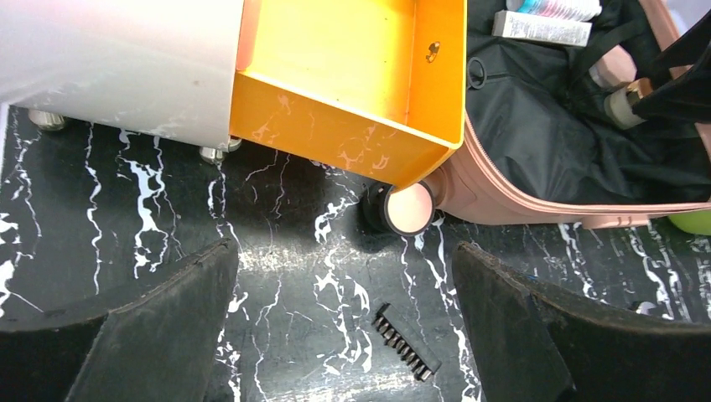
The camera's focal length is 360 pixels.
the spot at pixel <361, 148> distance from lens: 225 mm
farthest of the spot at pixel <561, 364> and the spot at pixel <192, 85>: the spot at pixel <192, 85>
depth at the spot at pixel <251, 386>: 288 mm
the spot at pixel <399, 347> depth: 336 mm
